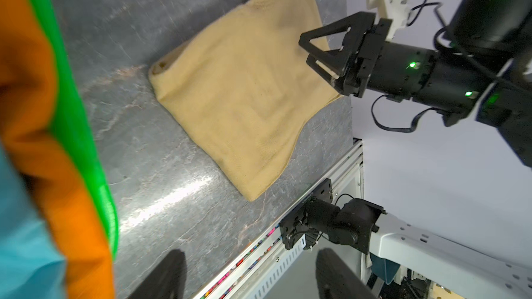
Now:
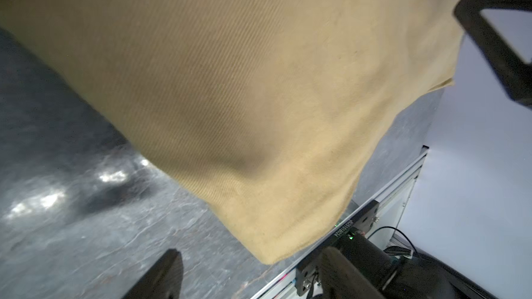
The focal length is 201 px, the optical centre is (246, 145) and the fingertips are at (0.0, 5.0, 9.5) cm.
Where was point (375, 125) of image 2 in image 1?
[290, 120]
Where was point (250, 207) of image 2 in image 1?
[236, 159]
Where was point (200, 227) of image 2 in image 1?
[216, 180]
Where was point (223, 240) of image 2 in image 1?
[228, 191]
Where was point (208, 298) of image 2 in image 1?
[225, 230]
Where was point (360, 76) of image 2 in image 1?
[274, 100]
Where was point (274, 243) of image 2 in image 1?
[252, 183]
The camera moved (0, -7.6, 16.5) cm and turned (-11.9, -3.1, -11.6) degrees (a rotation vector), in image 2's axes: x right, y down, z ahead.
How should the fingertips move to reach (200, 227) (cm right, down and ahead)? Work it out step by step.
Same point in image 1: (216, 180)
Lens distortion: small
Without the rotation = (216, 180) rotated by (11.9, 3.1, 11.6) degrees = (225, 133)
Parallax in y = 133 - 227 = -94 px
Pixels from centre = 133 - 145 = -12 px
Depth = (focal length * move down - pixels from centre * move ahead) / parallax = (201 * (-7.6) - (-12) * 16.5) / (-94) = (-1527.6 - (-198)) / (-94) = -1329.6 / (-94) = 14.1 cm
Right of the camera ~ -3.2 cm
Down from the camera ~ 5.4 cm
From the fingertips = (right, down, depth) - fingertips = (-3.2, 5.4, 14.1) - (0.0, 5.0, 9.5) = (-3.2, 0.4, 4.6) cm
Between the fingers? no
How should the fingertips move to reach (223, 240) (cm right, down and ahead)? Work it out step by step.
Same point in image 1: (228, 191)
Lens distortion: small
Without the rotation = (228, 191) rotated by (11.9, 3.1, 11.6) degrees = (235, 145)
Parallax in y = 145 - 240 = -95 px
Pixels from centre = 145 - 145 = 0 px
Depth = (focal length * move down - pixels from centre * move ahead) / parallax = (201 * (-7.6) - 0 * 16.5) / (-95) = (-1527.6 - 0) / (-95) = -1527.6 / (-95) = 16.1 cm
Right of the camera ~ -1.8 cm
Down from the camera ~ 7.2 cm
From the fingertips = (right, down, depth) - fingertips = (-1.8, 7.2, 16.1) - (0.0, 5.0, 9.5) = (-1.8, 2.2, 6.6) cm
Between the fingers? no
